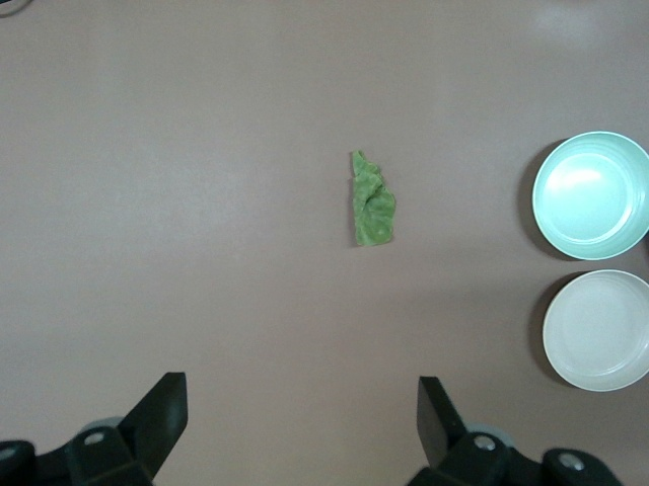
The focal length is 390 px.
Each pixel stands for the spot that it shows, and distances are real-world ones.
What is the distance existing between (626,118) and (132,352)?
0.877 meters

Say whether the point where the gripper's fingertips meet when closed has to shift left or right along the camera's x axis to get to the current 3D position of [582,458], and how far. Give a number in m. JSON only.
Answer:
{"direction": "right", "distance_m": 0.072}

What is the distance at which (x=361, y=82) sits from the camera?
610mm

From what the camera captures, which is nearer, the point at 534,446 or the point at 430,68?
the point at 430,68

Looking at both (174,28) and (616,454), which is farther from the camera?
(616,454)

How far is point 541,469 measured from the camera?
9.9cm

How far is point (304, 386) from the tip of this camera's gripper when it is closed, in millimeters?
507

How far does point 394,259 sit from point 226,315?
0.285 m

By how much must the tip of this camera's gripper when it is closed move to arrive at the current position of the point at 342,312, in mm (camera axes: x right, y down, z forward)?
(34, 43, 471)

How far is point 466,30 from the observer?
607 mm

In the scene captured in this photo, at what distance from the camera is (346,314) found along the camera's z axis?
0.635m

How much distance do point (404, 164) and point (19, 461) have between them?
58.7cm

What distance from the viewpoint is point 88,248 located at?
0.622 m

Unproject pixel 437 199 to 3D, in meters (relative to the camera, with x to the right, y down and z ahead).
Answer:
(0.175, -0.076, 0.625)

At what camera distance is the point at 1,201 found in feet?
2.019

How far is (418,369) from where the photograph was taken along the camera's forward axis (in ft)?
2.111

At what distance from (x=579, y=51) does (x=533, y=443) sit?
0.643 m

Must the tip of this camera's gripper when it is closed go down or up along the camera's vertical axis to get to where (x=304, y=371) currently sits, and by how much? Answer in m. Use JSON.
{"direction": "down", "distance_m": 0.140}

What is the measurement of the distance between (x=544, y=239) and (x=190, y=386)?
2.044ft

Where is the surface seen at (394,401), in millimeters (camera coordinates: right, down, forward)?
(111, 255, 646)

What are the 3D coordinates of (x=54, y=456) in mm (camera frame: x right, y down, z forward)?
(-76, 58, 109)

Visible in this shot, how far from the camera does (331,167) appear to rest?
0.619m

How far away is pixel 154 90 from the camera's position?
0.607 m

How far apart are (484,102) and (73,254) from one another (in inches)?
27.36
